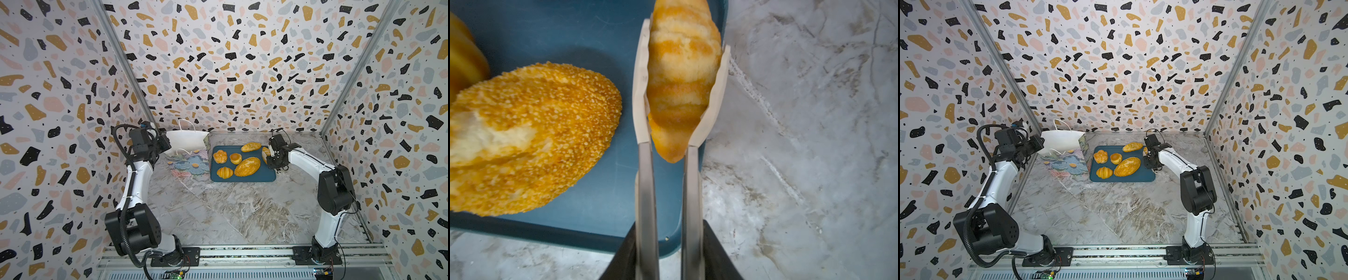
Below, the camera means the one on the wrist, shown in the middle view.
> What distance is the seeded loaf seen at (530, 135) from the camera at?
10.3 cm
> what depth is the ridged long roll seen at (683, 72) at
11.0 cm
> Identify whichever of the spot at (662, 46) and the spot at (776, 117) lies farther from the camera.
the spot at (776, 117)
